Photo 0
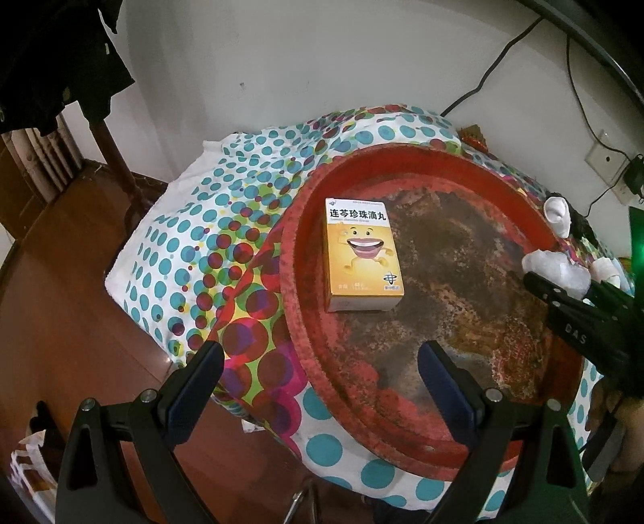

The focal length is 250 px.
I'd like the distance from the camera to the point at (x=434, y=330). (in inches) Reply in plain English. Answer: Around 7 inches.
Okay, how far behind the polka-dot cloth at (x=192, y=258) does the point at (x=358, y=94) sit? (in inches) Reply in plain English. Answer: 2 inches more distance.
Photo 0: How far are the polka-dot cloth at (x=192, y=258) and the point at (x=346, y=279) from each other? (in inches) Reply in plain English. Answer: roughly 10 inches
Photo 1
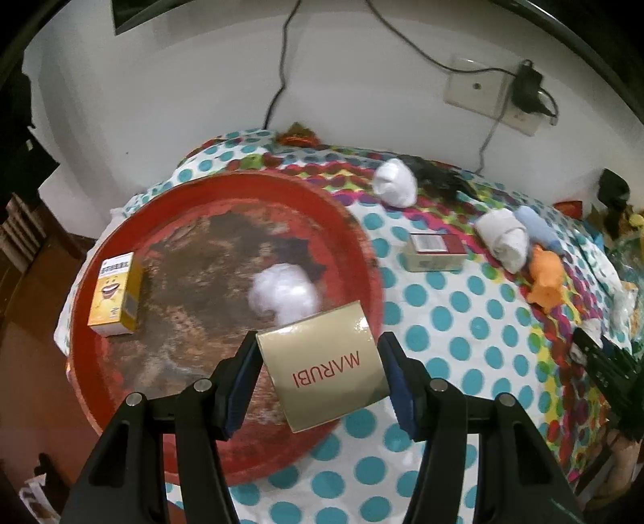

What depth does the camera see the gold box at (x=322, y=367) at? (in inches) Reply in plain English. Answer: Looks like 3 inches.
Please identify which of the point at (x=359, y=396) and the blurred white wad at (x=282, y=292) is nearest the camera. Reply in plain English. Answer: The closer one is the point at (x=359, y=396).
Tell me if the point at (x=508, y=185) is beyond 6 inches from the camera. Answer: Yes
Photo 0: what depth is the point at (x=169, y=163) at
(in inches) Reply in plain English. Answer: Estimated at 32 inches.
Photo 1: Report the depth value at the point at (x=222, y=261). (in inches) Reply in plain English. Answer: The point at (x=222, y=261) sits about 10 inches away.
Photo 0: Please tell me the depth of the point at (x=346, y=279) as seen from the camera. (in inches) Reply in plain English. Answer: It's roughly 6 inches from the lens.
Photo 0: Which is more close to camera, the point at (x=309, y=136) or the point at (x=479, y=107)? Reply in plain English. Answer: Going with the point at (x=479, y=107).
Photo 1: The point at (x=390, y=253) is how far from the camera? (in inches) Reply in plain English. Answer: Somewhere near 10 inches.
